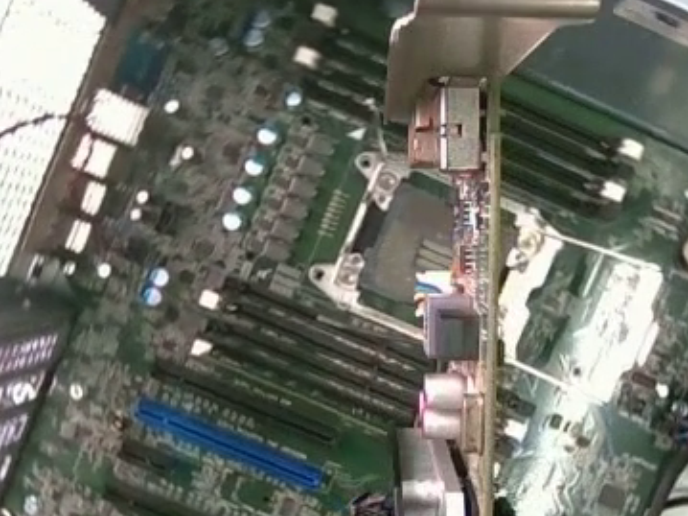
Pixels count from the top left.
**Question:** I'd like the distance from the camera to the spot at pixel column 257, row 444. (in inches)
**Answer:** Approx. 13.7 inches

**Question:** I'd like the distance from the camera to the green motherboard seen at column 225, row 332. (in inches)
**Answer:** Approx. 13.6 inches

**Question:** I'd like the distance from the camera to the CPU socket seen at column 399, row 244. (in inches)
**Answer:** Approx. 13.6 inches

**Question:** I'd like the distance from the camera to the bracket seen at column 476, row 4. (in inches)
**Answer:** Approx. 4.1 inches

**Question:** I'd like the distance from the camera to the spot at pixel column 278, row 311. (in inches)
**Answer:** Approx. 13.7 inches

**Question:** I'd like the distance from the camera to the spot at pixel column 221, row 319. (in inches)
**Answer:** Approx. 13.7 inches

